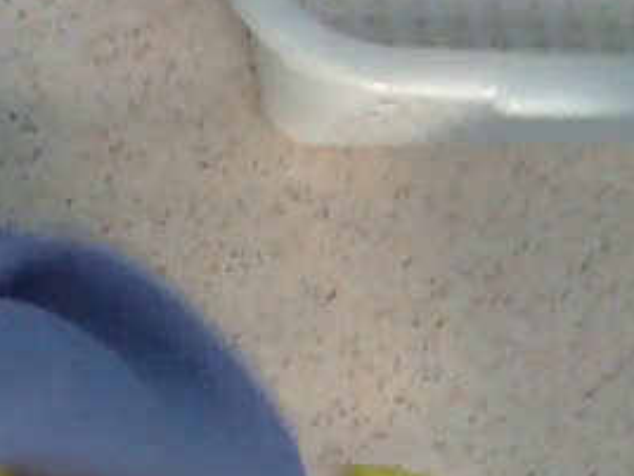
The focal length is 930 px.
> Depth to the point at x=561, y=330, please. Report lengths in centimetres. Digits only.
32.6
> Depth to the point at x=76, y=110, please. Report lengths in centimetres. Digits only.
30.5
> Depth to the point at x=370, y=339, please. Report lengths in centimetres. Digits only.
30.5
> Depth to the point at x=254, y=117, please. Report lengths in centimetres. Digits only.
32.4
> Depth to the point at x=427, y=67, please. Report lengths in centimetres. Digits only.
21.7
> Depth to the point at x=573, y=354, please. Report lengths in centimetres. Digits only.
32.4
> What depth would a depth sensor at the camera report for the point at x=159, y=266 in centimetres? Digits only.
29.3
